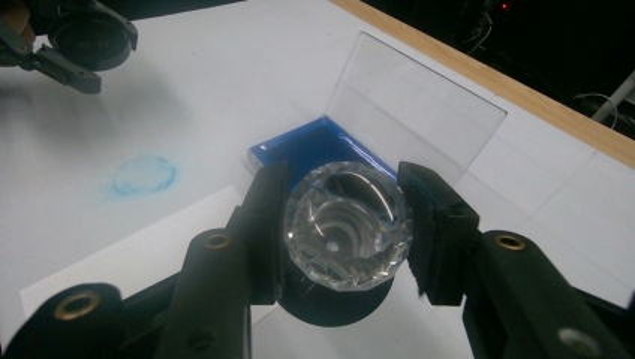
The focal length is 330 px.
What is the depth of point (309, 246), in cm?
8.5
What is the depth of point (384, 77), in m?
0.270
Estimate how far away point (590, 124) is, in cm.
40.8
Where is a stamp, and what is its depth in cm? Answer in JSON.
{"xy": [348, 225], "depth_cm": 8.8}
